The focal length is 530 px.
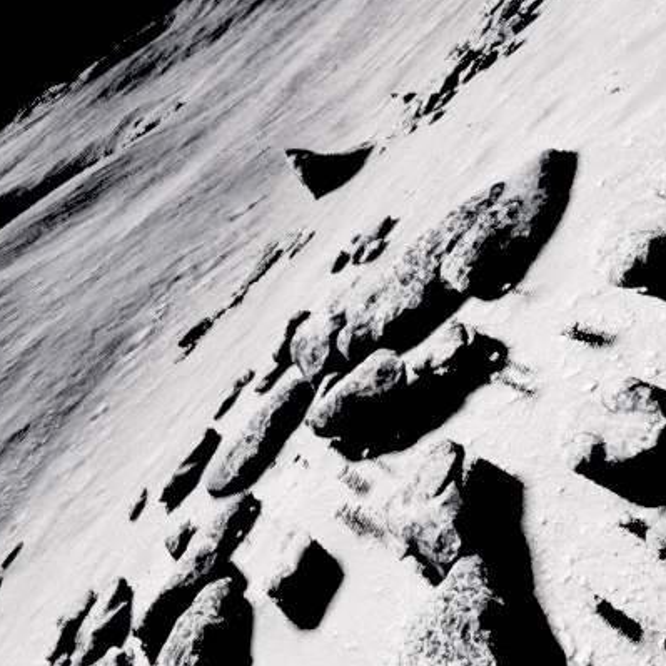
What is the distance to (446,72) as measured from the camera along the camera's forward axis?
51.6 feet

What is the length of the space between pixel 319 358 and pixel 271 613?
2.89m

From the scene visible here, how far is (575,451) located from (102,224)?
50385 millimetres

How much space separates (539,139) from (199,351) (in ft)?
38.4

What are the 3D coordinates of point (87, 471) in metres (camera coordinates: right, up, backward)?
(-7.09, -3.92, -15.05)

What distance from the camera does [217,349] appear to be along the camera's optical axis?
14.5m

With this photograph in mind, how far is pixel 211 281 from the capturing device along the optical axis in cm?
2175

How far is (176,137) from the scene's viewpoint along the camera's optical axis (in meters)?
65.5

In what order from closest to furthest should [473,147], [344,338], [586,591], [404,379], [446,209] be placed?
[586,591]
[404,379]
[344,338]
[446,209]
[473,147]

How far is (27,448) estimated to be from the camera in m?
20.5

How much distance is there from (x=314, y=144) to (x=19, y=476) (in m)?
21.6

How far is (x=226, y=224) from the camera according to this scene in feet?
87.6

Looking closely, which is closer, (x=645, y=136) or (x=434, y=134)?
(x=645, y=136)

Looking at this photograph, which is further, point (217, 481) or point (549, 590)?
point (217, 481)

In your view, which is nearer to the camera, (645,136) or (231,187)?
(645,136)

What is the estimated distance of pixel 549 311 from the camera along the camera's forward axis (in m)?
4.10

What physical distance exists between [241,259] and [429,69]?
40.8 feet

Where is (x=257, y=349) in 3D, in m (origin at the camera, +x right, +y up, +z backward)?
(-1.66, -0.31, -11.46)

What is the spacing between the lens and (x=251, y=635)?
4286mm

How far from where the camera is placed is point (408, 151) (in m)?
14.1

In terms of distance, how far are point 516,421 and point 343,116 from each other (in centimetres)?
2987

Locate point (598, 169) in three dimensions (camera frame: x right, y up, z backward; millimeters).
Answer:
(2374, 1515, -5042)

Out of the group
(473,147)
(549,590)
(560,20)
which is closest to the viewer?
(549,590)
